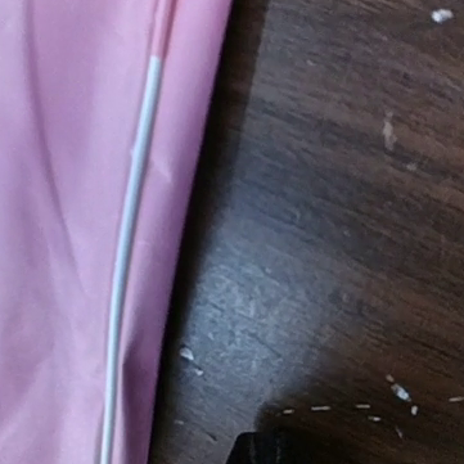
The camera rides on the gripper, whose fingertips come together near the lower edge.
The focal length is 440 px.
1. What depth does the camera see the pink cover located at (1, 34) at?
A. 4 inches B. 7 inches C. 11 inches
A
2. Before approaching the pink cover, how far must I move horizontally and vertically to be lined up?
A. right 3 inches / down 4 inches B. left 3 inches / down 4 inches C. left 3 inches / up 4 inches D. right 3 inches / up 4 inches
C
